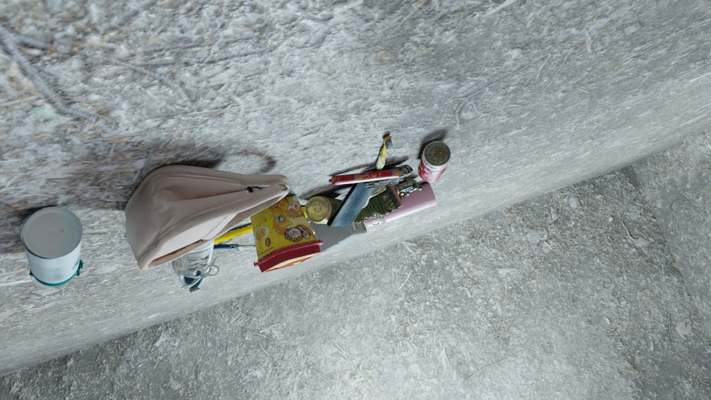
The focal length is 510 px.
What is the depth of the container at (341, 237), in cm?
132.6
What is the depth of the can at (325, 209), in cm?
110.4
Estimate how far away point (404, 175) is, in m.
1.011
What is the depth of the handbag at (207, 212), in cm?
73.8
